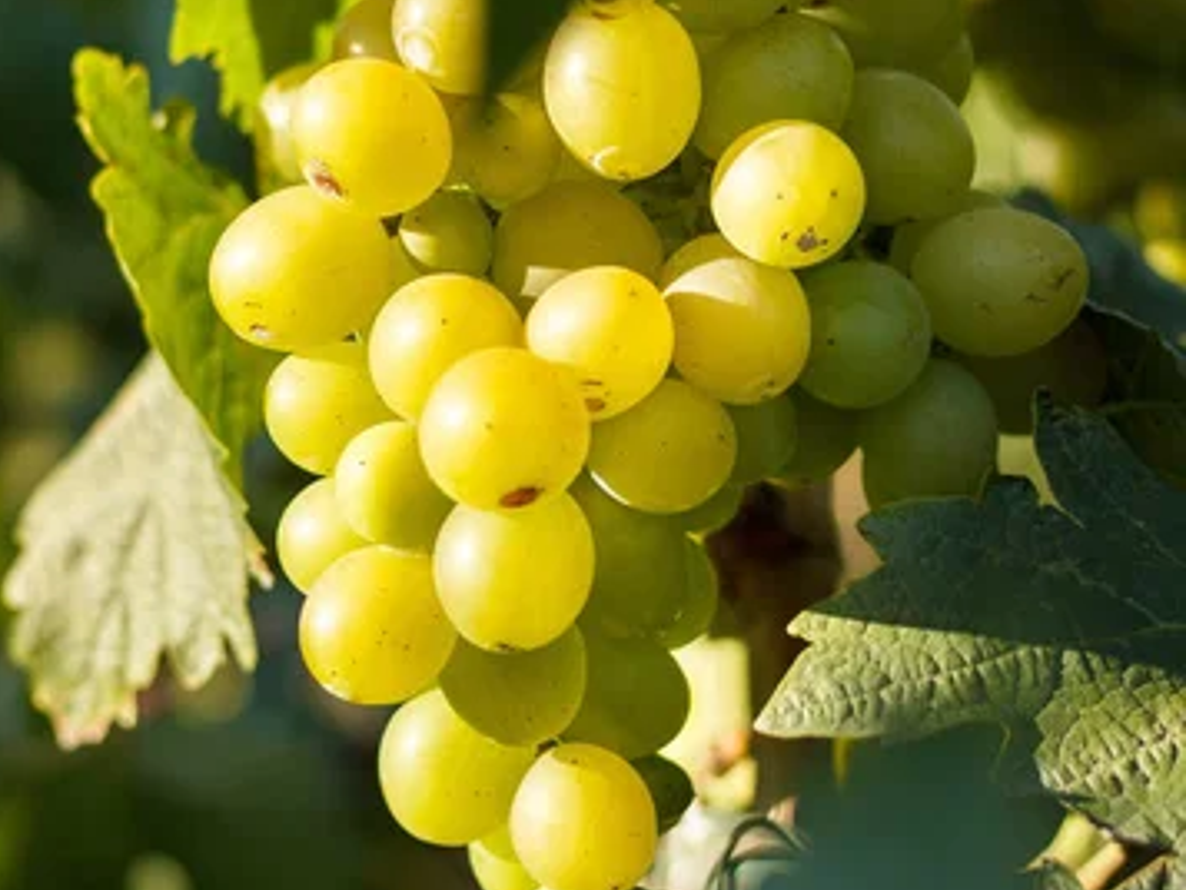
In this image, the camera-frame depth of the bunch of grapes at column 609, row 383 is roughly 32.0 cm.
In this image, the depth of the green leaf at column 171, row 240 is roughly 38.1 cm.
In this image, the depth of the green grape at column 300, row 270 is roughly 33.2 cm.
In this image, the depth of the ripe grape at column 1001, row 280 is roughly 34.3 cm.
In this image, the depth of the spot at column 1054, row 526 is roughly 33.6 cm.
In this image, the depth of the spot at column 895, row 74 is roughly 35.1 cm.
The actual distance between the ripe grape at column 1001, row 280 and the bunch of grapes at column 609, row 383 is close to 5.1 cm.
